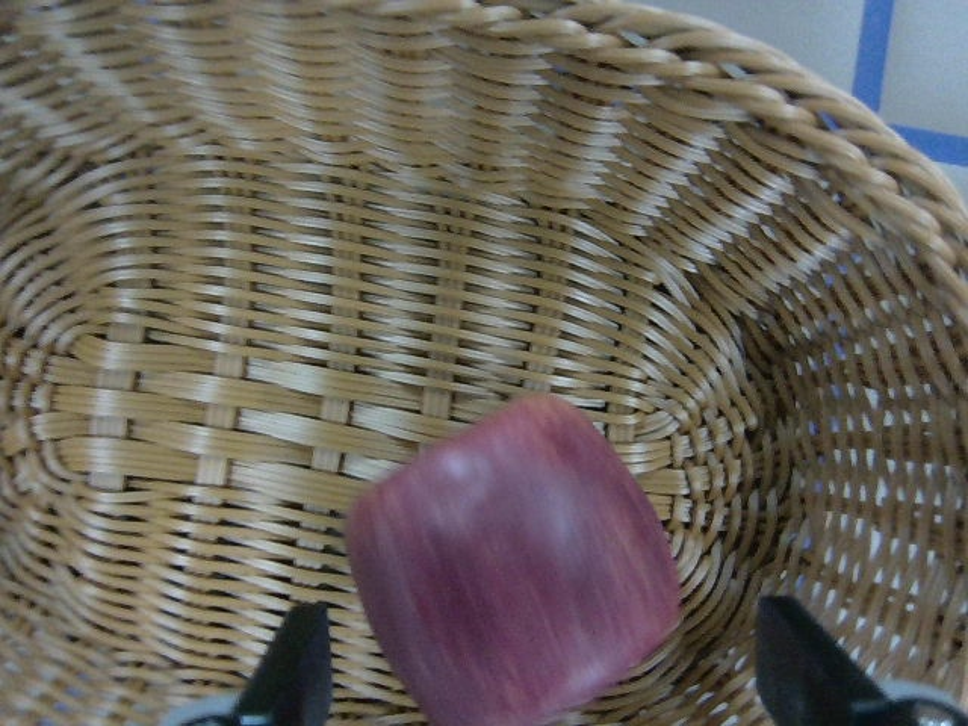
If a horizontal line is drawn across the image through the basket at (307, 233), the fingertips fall below it.
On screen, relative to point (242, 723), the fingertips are higher.
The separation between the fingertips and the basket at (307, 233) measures 0.134 m.
